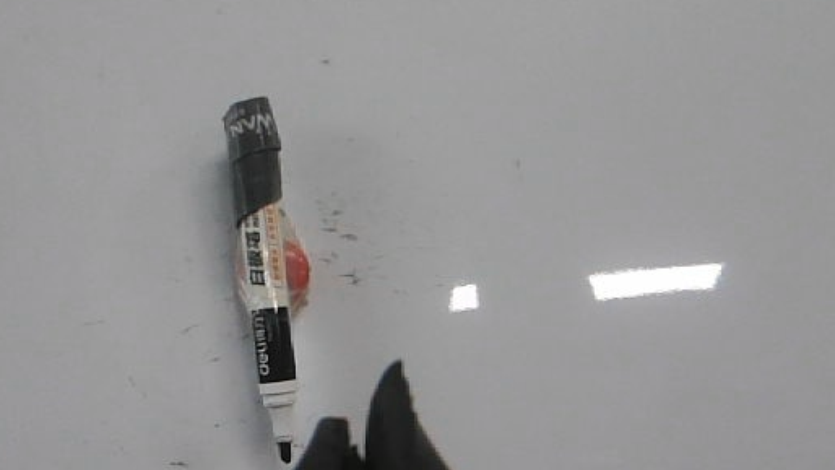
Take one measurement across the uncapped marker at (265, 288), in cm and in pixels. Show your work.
Physical size ≈ 14.1 cm
Edge pixels: (249, 100), (281, 459)
Size in pixels = √((281 − 249)² + (459 − 100)²) = 360 px
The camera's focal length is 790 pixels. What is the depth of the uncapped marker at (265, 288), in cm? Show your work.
Distance = focal length × physical size ÷ size in pixels = 790 × 14.1 ÷ 360 = 30.9 cm
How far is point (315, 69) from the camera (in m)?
0.34
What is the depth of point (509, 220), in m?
0.33
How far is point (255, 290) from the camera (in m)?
0.30
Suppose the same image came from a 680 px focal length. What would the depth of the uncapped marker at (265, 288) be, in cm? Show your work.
Distance = focal length × physical size ÷ size in pixels = 680 × 14.1 ÷ 360 = 26.6 cm
